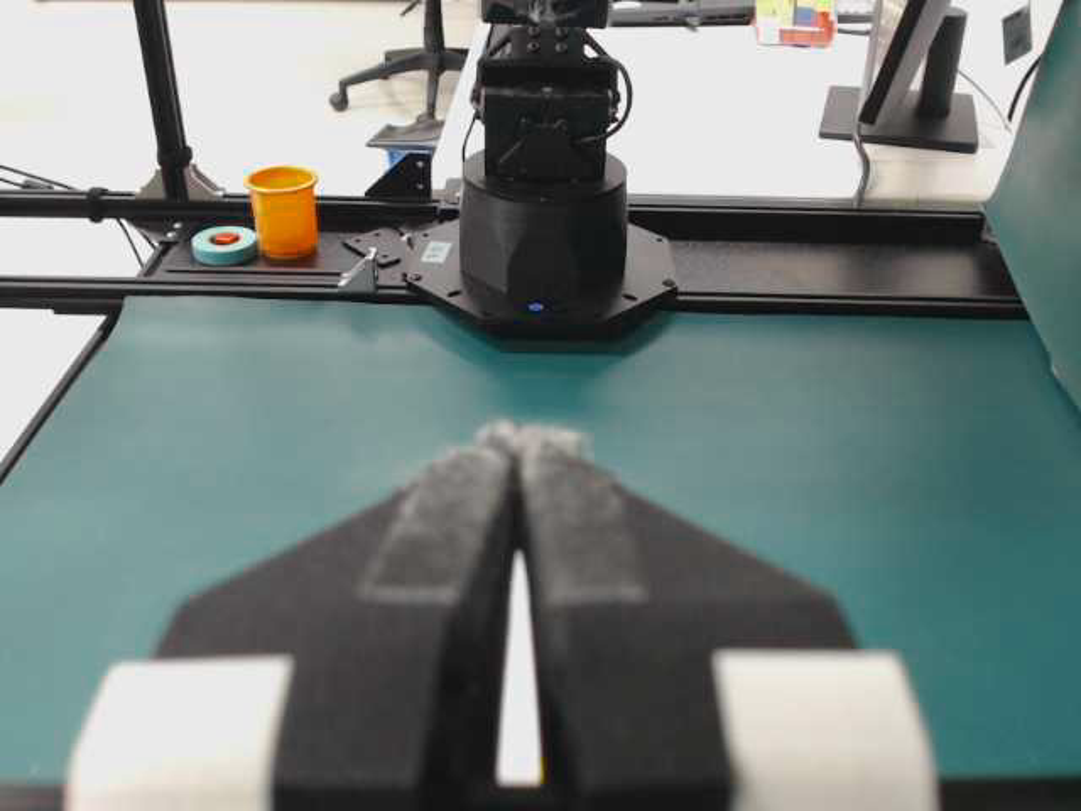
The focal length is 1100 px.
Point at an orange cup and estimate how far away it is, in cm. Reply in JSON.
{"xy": [282, 210], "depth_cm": 87.8}
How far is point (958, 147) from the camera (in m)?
1.153
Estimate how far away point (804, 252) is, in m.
0.923
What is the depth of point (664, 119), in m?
1.246
